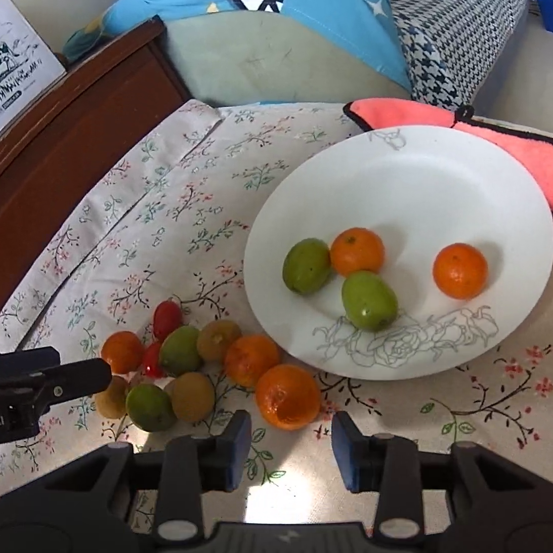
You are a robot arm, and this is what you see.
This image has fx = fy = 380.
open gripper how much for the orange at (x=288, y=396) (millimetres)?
Just about 32 millimetres.

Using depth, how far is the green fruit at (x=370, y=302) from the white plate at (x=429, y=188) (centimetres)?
Around 11.0 centimetres, point to point.

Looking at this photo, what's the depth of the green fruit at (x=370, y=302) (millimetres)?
Around 188 millimetres.

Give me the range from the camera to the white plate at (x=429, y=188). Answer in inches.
Approximately 9.2 inches.

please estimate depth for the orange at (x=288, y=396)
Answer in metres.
I'd say 0.181 metres.

